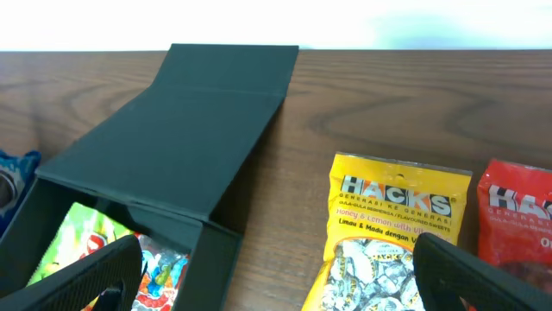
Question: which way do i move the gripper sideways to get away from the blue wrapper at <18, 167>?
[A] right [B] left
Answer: A

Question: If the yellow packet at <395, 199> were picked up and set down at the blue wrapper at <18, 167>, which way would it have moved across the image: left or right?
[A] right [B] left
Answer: B

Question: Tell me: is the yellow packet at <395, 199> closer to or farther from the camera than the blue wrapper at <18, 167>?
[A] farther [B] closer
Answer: B

